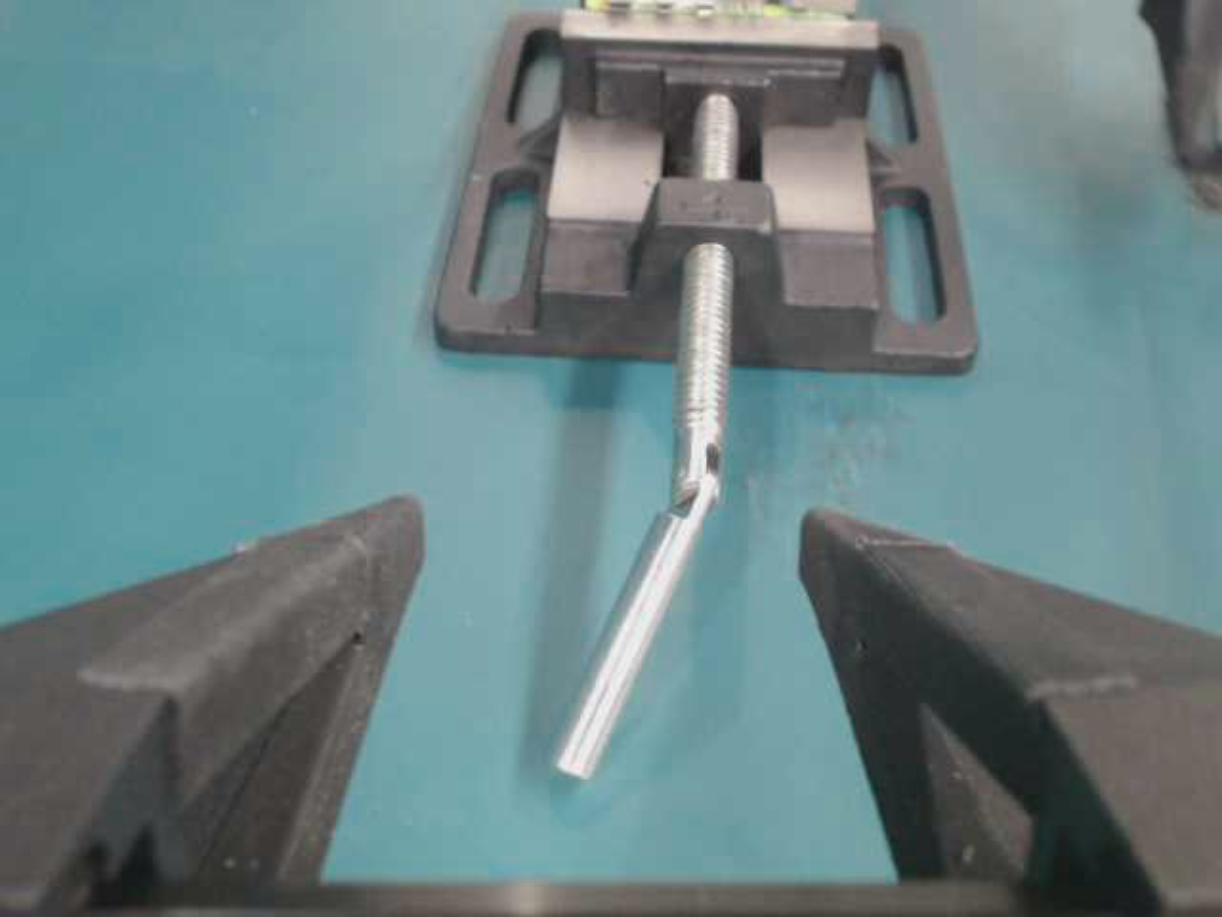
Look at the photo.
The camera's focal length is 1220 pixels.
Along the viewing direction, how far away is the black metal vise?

41.1 cm

